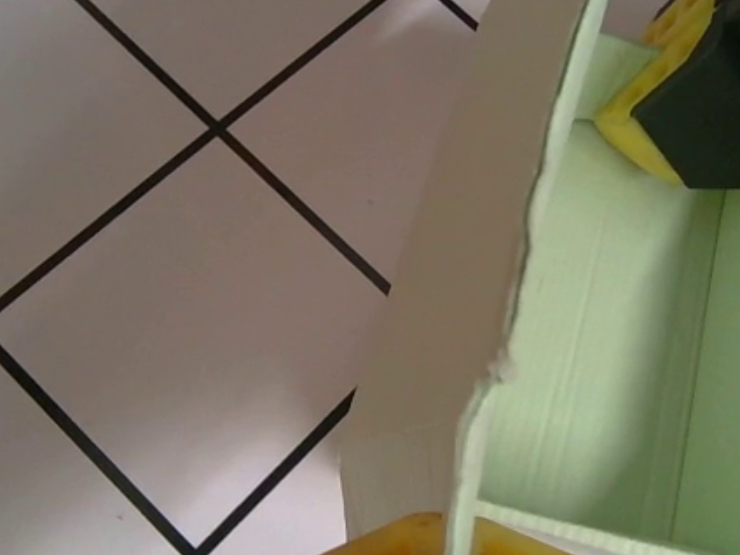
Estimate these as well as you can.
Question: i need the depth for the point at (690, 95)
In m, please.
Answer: approximately 0.196 metres

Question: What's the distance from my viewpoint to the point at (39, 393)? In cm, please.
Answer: approximately 21.8 centimetres

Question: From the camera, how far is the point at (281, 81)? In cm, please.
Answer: approximately 25.5 centimetres

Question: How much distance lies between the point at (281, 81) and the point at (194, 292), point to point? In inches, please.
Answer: approximately 3.3 inches

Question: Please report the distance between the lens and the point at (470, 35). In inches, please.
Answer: approximately 10.4 inches

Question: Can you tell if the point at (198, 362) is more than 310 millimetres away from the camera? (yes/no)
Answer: no

